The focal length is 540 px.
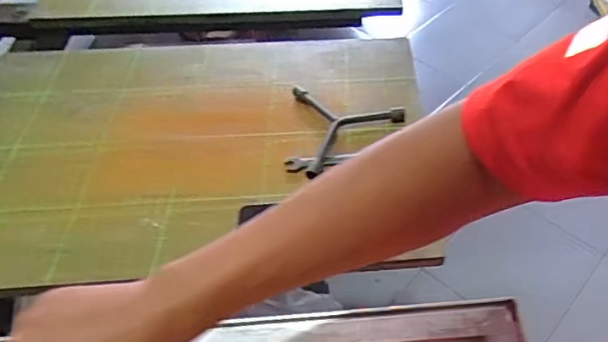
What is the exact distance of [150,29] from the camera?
965 mm

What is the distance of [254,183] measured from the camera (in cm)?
65.6

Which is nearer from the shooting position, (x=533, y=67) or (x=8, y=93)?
(x=533, y=67)

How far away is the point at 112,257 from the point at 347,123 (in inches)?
12.07

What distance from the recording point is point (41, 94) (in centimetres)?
80.9

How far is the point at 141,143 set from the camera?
71.2 centimetres

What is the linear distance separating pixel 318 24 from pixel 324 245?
63.2cm

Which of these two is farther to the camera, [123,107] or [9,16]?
[9,16]

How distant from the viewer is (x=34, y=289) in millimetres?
606

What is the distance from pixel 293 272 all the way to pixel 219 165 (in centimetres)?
34.0

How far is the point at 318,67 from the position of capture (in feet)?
2.564

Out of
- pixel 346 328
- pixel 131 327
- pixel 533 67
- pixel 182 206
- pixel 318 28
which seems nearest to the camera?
pixel 533 67

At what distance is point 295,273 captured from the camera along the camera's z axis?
35.9 centimetres

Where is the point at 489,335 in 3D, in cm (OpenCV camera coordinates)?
(16.7, 14.9, 46.2)

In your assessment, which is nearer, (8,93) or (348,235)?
(348,235)

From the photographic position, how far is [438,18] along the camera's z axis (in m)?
2.363

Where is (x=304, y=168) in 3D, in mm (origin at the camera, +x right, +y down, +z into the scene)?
(5, -4, 656)

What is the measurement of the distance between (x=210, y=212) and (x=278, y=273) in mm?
290

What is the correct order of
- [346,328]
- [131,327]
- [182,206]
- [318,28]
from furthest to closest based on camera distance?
[318,28]
[182,206]
[346,328]
[131,327]

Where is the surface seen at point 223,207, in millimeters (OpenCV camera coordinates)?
(-86, 42, 637)

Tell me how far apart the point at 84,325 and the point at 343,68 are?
0.515 metres

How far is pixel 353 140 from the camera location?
0.692 m

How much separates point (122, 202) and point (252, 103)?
0.206 m
